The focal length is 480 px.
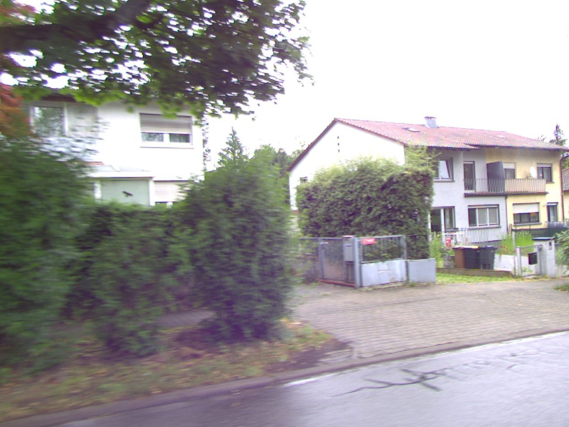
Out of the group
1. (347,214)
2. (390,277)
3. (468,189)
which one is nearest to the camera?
(390,277)

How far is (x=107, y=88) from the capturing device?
8.26 metres

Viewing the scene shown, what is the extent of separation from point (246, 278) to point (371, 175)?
735 cm

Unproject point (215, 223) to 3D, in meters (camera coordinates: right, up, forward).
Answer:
(-0.87, -0.13, 6.14)

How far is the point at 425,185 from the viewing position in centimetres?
1206

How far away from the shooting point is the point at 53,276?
5.26 meters

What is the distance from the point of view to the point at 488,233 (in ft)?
98.1

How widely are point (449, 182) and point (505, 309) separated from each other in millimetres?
21067

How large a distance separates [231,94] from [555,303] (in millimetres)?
7392

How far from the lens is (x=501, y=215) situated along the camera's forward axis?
30662 mm

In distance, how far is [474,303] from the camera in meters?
8.99

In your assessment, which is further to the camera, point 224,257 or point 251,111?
point 251,111

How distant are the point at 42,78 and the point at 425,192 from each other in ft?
28.9

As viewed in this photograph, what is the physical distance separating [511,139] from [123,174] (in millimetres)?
27659

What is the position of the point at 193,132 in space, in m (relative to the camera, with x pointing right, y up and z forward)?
(-3.67, 3.17, 19.58)

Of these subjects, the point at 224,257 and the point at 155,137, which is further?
the point at 155,137

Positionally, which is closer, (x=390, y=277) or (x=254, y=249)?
(x=254, y=249)

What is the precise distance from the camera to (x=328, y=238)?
14.7 metres

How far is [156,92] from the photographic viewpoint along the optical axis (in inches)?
326

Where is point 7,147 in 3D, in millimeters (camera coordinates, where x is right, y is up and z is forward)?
(-2868, 659, 5083)

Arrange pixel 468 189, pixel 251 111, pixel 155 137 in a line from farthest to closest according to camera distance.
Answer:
pixel 468 189 > pixel 155 137 > pixel 251 111

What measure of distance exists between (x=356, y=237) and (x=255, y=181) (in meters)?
4.89

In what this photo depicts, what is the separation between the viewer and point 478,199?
29729mm
